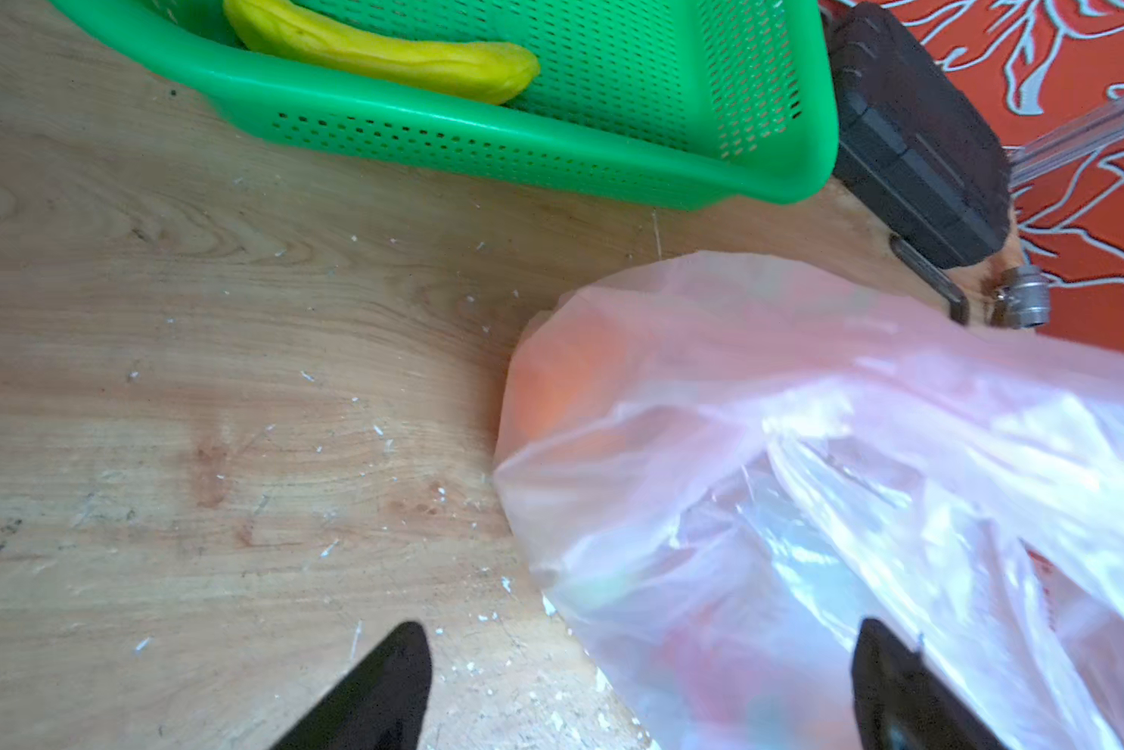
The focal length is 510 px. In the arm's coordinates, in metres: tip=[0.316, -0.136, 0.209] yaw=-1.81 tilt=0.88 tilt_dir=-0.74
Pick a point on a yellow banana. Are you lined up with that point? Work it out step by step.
Yellow banana: at (486, 73)
Going straight down, the gripper lands at: (438, 565)
Error right in the picture ≈ -0.004 m
Error up in the picture ≈ 0.243 m
Picture right, in the arm's axes = (cos(yaw), sin(yaw)) = (cos(-1.81), sin(-1.81)) = (-0.237, -0.972)
Picture up, in the arm's axes = (-sin(yaw), cos(yaw)) = (0.972, -0.237)
Move = error right · picture right + error up · picture up = -0.004 · (-0.237, -0.972) + 0.243 · (0.972, -0.237) = (0.237, -0.054) m
New position = tip + move = (0.316, -0.136) + (0.237, -0.054) = (0.553, -0.190) m
Length of the move = √(0.237² + (-0.054)²) = 0.243 m
Lined up (within 0.02 m)? 0.243 ≥ 0.02, so no
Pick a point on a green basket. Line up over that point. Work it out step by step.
Green basket: at (678, 107)
Going straight down, the gripper lands at: (438, 565)
Error right in the picture ≈ 0.145 m
Error up in the picture ≈ 0.303 m
Picture right, in the arm's axes = (cos(yaw), sin(yaw)) = (cos(-1.81), sin(-1.81)) = (-0.237, -0.972)
Picture up, in the arm's axes = (-sin(yaw), cos(yaw)) = (0.972, -0.237)
Move = error right · picture right + error up · picture up = 0.145 · (-0.237, -0.972) + 0.303 · (0.972, -0.237) = (0.260, -0.213) m
New position = tip + move = (0.316, -0.136) + (0.260, -0.213) = (0.576, -0.349) m
Length of the move = √(0.260² + (-0.213)²) = 0.336 m
Lined up already (within 0.02 m)? 0.336 ≥ 0.02, so no
